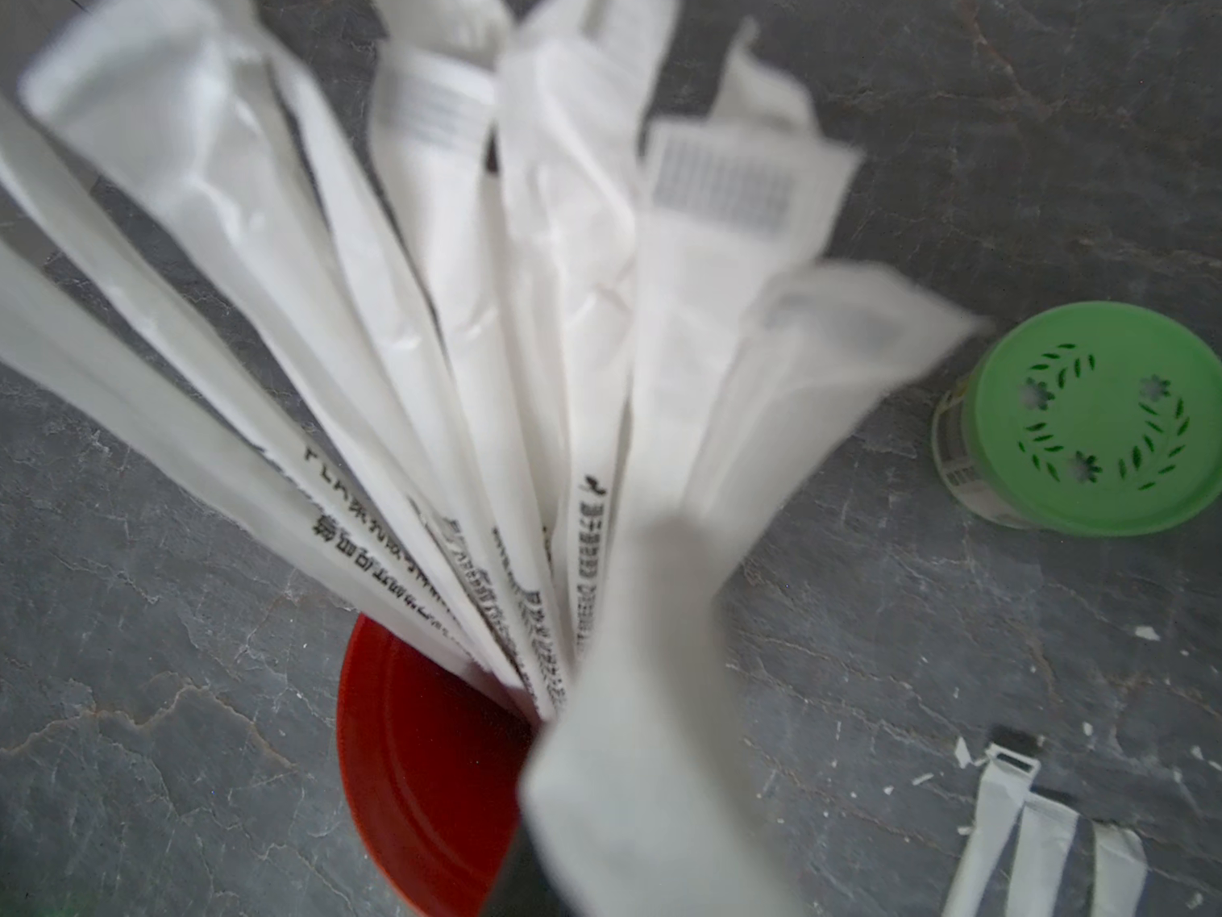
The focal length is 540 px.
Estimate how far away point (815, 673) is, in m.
0.214
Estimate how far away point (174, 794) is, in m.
0.276
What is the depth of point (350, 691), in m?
0.143
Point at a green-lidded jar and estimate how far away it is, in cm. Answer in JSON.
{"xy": [1089, 427], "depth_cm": 16.3}
